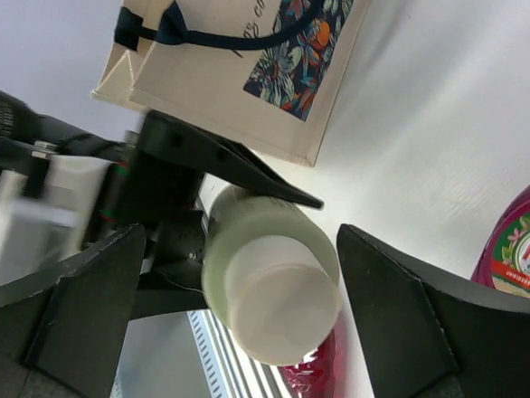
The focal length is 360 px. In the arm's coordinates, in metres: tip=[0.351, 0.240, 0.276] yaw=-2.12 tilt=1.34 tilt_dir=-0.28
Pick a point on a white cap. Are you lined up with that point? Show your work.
White cap: pixel (281, 294)
Going straight down, the gripper lands at: (289, 239)
Gap right in the image ≈ 0.009 m, ignoring height (the point only appears left of the landing spot because of the viewpoint)
Gap up in the image ≈ -0.026 m
Image right, in the arm's axes = (cos(yaw), sin(yaw)) = (cos(-2.12), sin(-2.12)) = (-0.522, -0.853)
Image up, in the arm's axes = (-sin(yaw), cos(yaw)) = (0.853, -0.522)
Move = gap right × image right + gap up × image up = 0.009 × (-0.522, -0.853) + (-0.026) × (0.853, -0.522) = (-0.027, 0.006) m
Target = tip + move = (0.351, 0.240) + (-0.027, 0.006) = (0.324, 0.246) m
Length of the move = √((-0.027)² + 0.006²) = 0.028 m
Lined up (within 0.02 m)? 0.028 ≥ 0.02, so no
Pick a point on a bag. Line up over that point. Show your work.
Bag: pixel (260, 86)
Going straight down, the gripper lands at: (289, 239)
Gap right in the image ≈ -0.120 m
Gap up in the image ≈ 0.196 m
Image right, in the arm's axes = (cos(yaw), sin(yaw)) = (cos(-2.12), sin(-2.12)) = (-0.522, -0.853)
Image up, in the arm's axes = (-sin(yaw), cos(yaw)) = (0.853, -0.522)
Move = gap right × image right + gap up × image up = -0.120 × (-0.522, -0.853) + 0.196 × (0.853, -0.522) = (0.230, 0.000) m
Target = tip + move = (0.351, 0.240) + (0.230, 0.000) = (0.581, 0.240) m
Length of the move = √(0.230² + 0.000²) = 0.230 m
Lined up before moving (within 0.02 m)? 0.230 ≥ 0.02, so no
